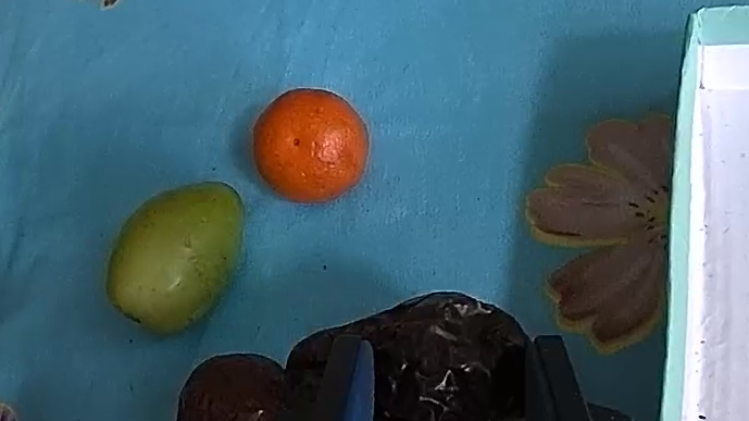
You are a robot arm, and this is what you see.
In a depth map coloured red for near and blue for far, would the dark wrinkled fruit near (x=445, y=395) be redder than the green mango?
yes
If this photo were cropped to just its left half, would most of the mint-edged white tray near (x=679, y=262) survive the crop?
no
From the camera's view, which side of the green mango should you push, left or right, to slide it toward the small orange near (x=309, y=145)?
left
If the two were slid sideways, each keeping its distance from the camera, until they overlapped in the picture, which of the green mango or the dark wrinkled fruit near (x=445, y=395) would be partly hidden?
the green mango
On a mirror-reversed display of this view, which side of the green mango would the small orange near (x=309, y=145) show up on, right or left?
left
